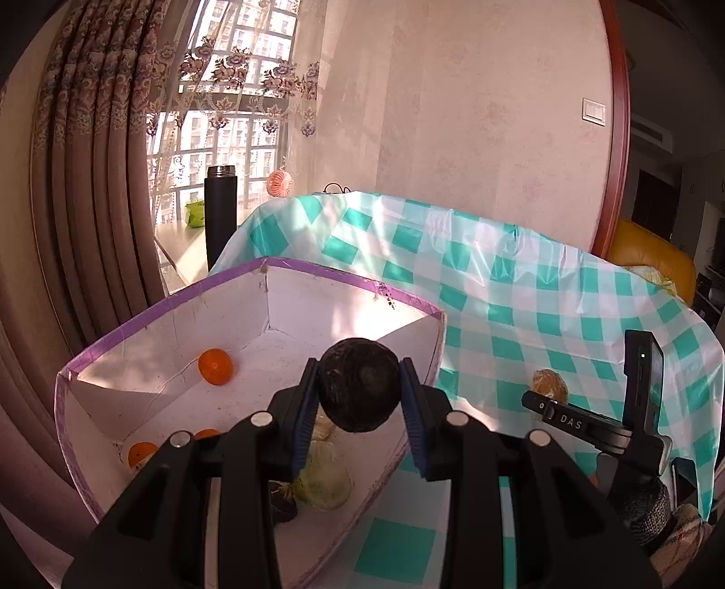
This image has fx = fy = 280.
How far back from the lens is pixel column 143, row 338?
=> 21.7 cm.
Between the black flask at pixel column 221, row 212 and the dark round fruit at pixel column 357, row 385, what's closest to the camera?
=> The dark round fruit.
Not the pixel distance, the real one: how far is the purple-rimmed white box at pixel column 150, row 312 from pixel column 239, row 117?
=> 103.0 cm.
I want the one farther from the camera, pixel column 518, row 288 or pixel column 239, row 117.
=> Pixel column 239, row 117.
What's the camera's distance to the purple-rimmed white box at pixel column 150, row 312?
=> 22.2 cm.
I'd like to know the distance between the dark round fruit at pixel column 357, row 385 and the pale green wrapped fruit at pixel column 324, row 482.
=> 14.0 cm.
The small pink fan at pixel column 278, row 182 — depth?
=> 80.7 cm.
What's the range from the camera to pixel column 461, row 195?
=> 99.5 cm.
